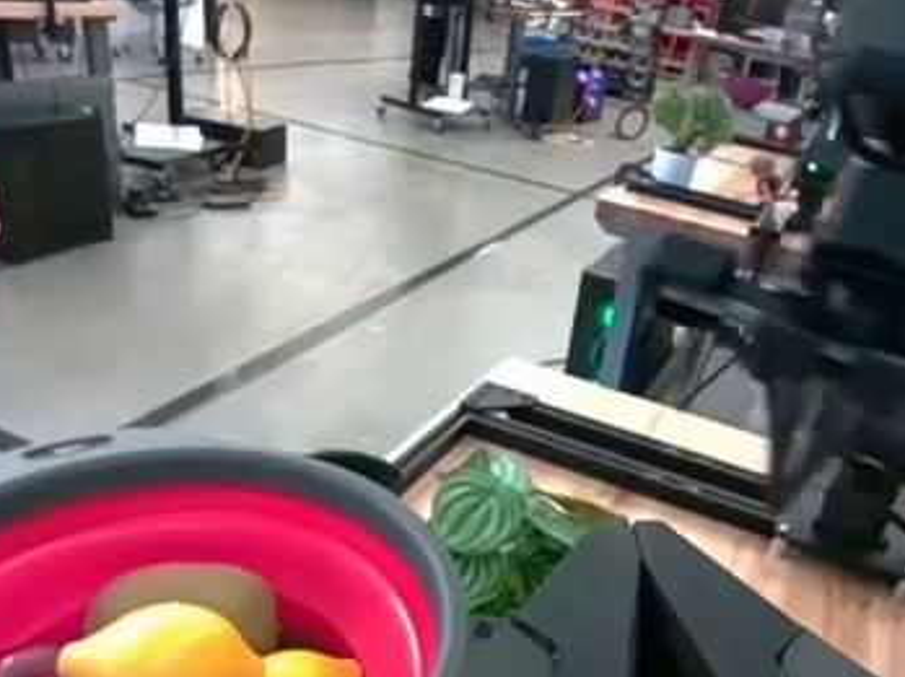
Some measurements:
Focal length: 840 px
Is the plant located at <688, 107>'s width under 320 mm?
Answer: yep
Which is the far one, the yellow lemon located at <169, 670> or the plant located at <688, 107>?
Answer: the plant
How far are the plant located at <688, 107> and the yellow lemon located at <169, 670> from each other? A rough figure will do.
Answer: approximately 1819 mm
